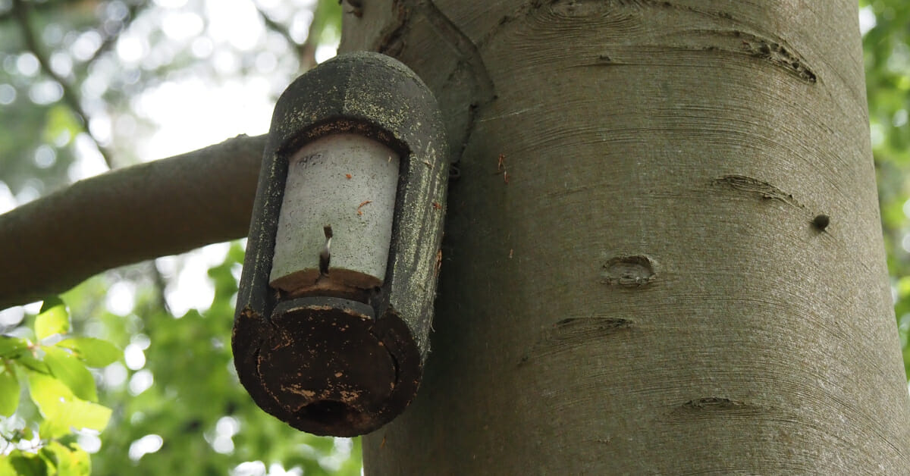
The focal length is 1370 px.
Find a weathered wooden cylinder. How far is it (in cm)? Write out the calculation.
Pixel: (342, 247)
Edges: (318, 432), (369, 53)
Size in the image = sqrt((369 - 318)**2 + (432 - 53)**2) = 382 px
Real size ~ 33.0 cm
Depth = focal length * real size / size in the image = 1370 * 33.0 / 382 = 118.4 cm
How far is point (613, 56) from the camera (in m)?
1.294
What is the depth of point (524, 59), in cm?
132.7
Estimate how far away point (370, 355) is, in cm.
114.4
